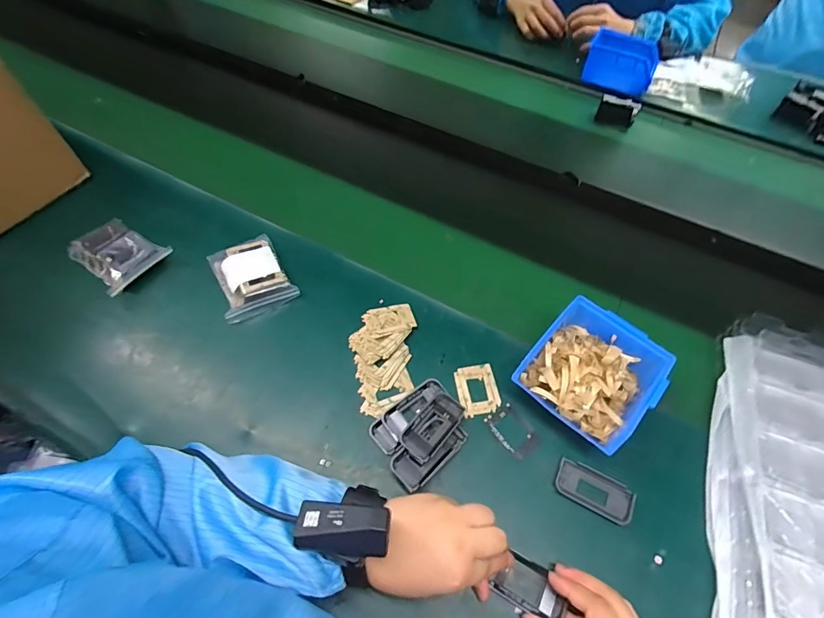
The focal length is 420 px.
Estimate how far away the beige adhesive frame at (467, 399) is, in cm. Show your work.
Edge pixels: (471, 365), (483, 415)
Physical size: about 5.9 cm
Apparent size = sqrt((483 - 471)^2 + (415 - 365)^2) = 51 px
Depth = focal length * physical size / apparent size = 420 * 5.9 / 51 = 48.6 cm
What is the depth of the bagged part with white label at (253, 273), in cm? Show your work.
Edge pixels: (224, 317), (297, 286)
Physical size: about 10.2 cm
Apparent size = sqrt((297 - 224)^2 + (317 - 286)^2) = 79 px
Depth = focal length * physical size / apparent size = 420 * 10.2 / 79 = 54.2 cm
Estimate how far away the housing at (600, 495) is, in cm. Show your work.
Edge pixels: (557, 472), (633, 510)
Physical size: about 8.8 cm
Apparent size = sqrt((633 - 557)^2 + (510 - 472)^2) = 85 px
Depth = focal length * physical size / apparent size = 420 * 8.8 / 85 = 43.5 cm
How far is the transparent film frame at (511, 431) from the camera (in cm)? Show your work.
Edge pixels: (495, 411), (532, 453)
Physical size: about 6.2 cm
Apparent size = sqrt((532 - 495)^2 + (453 - 411)^2) = 56 px
Depth = focal length * physical size / apparent size = 420 * 6.2 / 56 = 46.5 cm
